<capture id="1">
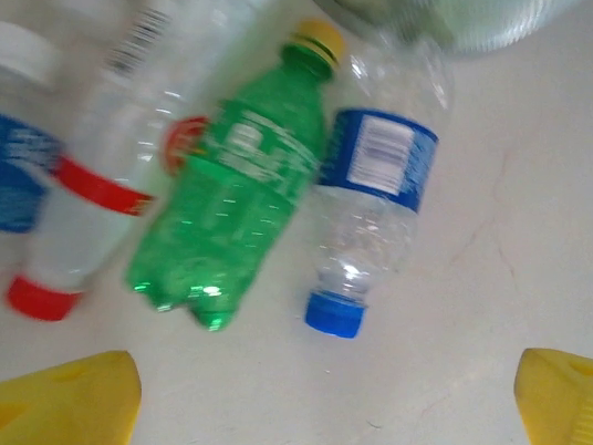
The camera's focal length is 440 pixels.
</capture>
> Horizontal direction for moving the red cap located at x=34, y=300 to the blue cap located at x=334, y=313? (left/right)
right
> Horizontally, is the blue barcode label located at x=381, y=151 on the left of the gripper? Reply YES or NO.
NO
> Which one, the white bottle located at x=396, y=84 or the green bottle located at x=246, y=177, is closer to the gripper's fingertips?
green bottle
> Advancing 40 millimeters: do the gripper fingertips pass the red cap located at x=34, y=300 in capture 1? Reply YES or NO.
NO
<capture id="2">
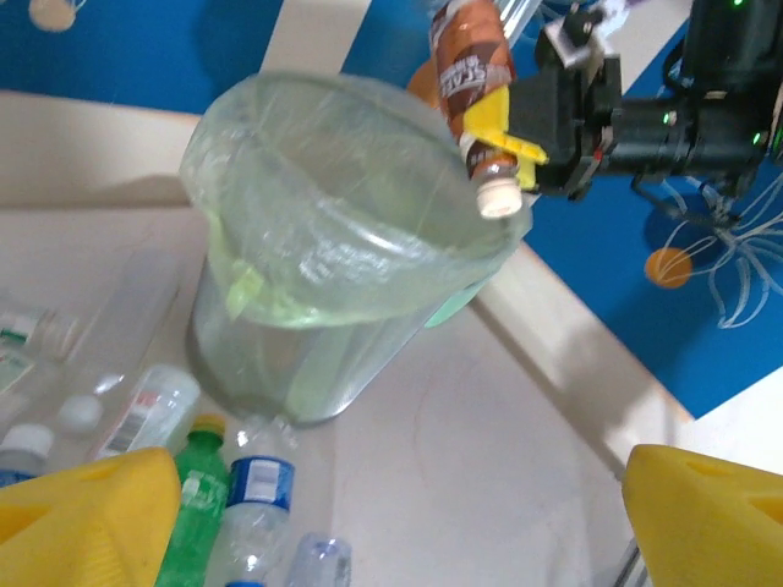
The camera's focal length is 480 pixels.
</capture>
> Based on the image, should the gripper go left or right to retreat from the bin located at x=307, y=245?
right
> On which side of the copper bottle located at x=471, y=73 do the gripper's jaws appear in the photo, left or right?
left
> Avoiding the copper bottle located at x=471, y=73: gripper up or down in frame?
down
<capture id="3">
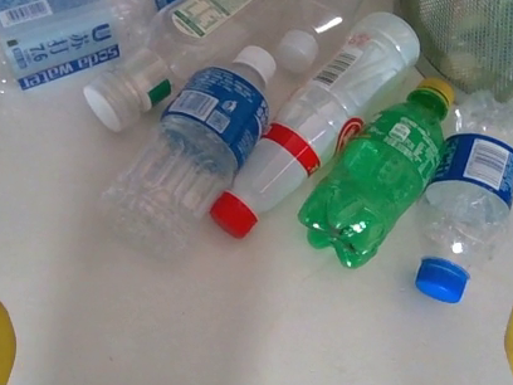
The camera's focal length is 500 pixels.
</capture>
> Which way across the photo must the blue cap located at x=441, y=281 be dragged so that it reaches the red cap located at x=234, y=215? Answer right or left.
left
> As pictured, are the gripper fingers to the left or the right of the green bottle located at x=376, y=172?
left
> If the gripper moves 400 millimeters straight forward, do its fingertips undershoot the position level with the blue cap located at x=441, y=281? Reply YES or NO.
NO
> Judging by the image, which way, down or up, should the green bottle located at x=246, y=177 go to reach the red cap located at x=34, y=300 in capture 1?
down
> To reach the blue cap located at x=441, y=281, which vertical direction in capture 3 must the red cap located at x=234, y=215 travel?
down
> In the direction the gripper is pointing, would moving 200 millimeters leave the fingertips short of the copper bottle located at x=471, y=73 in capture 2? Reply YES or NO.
YES
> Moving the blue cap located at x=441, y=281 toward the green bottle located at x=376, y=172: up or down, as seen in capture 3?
up
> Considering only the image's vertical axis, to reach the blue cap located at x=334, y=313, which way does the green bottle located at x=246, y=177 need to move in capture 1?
down
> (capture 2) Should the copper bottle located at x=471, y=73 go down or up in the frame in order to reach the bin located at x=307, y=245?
down
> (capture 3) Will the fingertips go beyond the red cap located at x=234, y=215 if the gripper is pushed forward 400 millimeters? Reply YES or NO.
YES
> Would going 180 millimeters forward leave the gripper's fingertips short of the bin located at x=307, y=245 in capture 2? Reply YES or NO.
YES
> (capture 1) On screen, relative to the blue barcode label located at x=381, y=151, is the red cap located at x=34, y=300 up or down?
down
